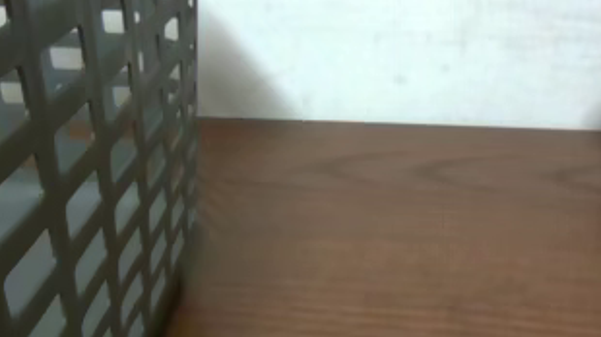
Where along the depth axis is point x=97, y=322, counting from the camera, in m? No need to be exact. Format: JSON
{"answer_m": 0.23}

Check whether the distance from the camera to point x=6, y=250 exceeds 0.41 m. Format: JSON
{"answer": false}

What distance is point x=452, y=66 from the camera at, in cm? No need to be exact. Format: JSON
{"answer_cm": 58}

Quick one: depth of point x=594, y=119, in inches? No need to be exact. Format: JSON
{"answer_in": 23}

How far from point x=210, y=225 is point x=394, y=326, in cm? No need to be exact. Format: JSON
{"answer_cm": 16}

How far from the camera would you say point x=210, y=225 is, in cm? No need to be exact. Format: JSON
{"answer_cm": 46}

